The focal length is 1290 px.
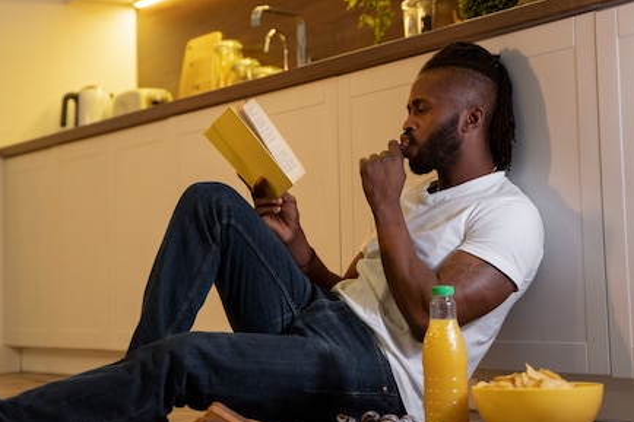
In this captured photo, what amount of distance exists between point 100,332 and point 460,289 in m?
2.57

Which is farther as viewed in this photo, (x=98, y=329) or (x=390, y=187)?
(x=98, y=329)

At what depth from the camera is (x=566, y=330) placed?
2.77 m

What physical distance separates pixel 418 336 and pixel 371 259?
0.30 metres

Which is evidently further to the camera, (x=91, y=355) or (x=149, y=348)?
(x=91, y=355)

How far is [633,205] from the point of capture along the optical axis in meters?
2.64

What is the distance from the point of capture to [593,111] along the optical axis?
2.74 meters

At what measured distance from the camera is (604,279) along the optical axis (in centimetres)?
269

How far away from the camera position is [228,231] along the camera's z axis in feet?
8.57

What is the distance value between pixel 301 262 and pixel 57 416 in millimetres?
773

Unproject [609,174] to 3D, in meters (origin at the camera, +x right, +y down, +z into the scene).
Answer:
(0.61, -0.08, 2.69)

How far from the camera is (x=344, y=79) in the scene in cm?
347

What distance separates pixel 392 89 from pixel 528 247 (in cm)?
80

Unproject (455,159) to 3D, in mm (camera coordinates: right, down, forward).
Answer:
(297, -110, 2790)

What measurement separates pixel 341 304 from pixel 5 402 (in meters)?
0.70

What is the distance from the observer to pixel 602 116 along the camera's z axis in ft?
8.91

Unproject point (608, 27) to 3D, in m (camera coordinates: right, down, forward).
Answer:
(0.61, -0.39, 2.71)

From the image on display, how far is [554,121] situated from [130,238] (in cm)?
219

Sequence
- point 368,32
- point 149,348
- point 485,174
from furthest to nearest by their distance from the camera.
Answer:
1. point 368,32
2. point 485,174
3. point 149,348

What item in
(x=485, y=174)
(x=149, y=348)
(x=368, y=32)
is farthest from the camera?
(x=368, y=32)

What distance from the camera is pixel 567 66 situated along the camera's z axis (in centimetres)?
281

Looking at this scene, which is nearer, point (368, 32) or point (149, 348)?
point (149, 348)

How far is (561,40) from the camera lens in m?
2.82
